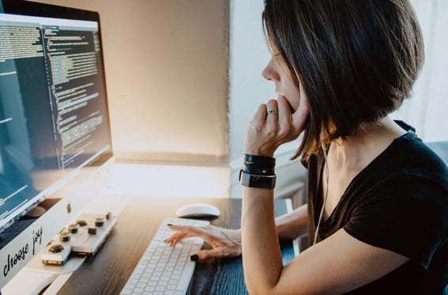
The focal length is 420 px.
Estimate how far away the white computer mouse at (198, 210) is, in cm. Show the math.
Opposite edges: (175, 211), (219, 210)
Physical span ≈ 12.7 cm
Span in pixels = √((219 - 175)² + (211 - 210)²) = 44 px
Depth = focal length × physical span / span in pixels = 420 × 12.7 / 44 = 121.2 cm
